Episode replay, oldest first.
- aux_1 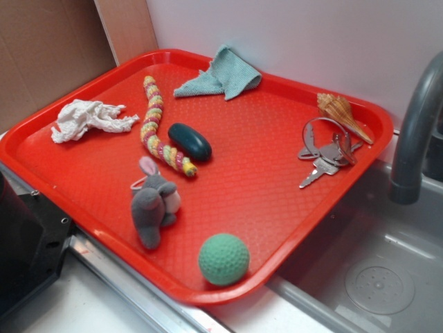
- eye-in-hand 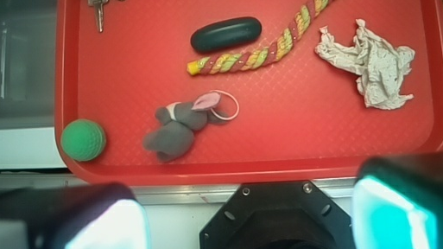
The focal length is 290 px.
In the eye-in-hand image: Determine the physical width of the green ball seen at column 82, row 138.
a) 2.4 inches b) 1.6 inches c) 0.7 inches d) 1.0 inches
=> b) 1.6 inches
